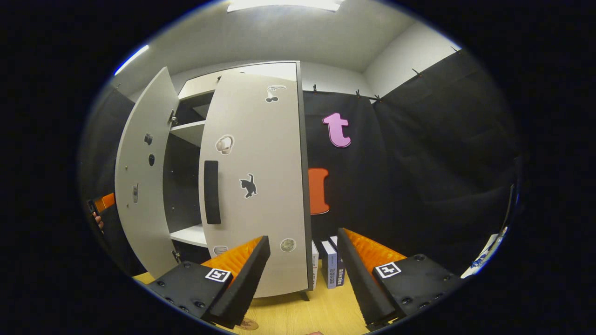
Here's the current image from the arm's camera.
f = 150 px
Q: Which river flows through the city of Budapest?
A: The Danube
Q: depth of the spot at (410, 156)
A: About 0.792 metres from the camera.
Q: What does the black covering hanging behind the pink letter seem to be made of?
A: It seems to be made of dark fabric, hung up like a curtain.
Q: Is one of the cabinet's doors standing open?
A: Yes, the left one is.
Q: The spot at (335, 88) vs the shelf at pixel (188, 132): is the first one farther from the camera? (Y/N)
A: Y
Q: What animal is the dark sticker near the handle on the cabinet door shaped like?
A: Cat
